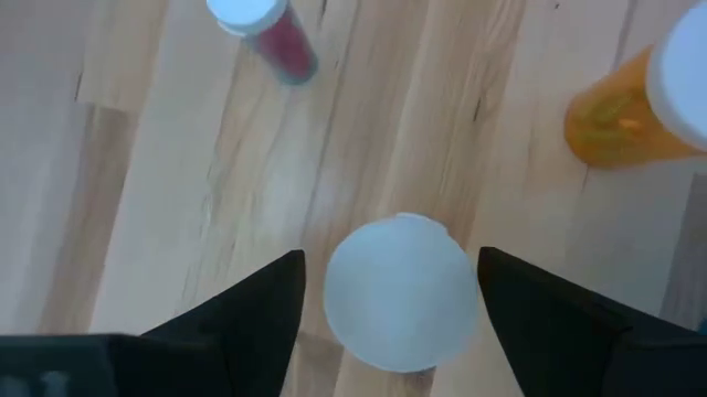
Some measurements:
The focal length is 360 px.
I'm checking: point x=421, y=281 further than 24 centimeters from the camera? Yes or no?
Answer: No
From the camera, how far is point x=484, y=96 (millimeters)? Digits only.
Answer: 167
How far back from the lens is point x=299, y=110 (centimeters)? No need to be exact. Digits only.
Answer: 18
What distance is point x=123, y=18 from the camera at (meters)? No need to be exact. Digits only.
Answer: 0.19
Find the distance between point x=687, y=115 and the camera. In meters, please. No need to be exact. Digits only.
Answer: 0.10
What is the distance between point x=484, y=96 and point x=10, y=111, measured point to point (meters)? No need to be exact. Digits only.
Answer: 0.25
